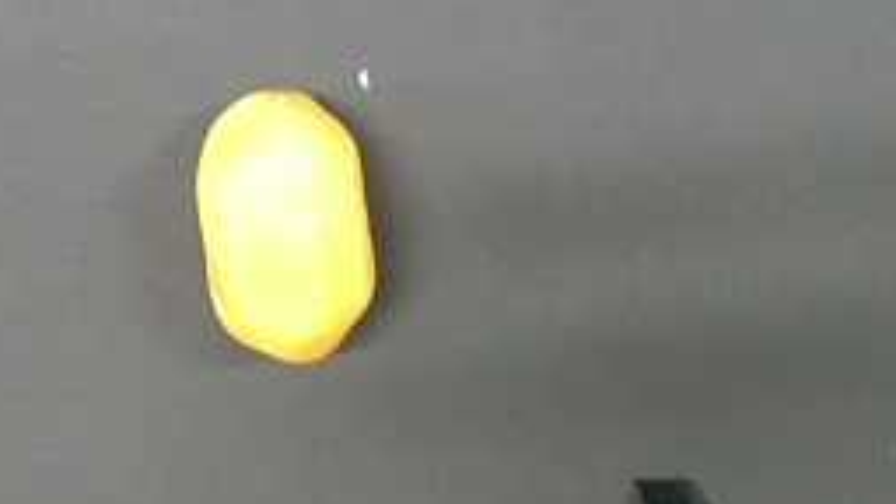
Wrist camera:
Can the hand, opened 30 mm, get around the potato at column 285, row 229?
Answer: No.
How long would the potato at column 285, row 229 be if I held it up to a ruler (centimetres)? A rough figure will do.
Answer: Looks like 9 cm.
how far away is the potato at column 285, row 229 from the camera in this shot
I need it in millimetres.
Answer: It's 441 mm away.
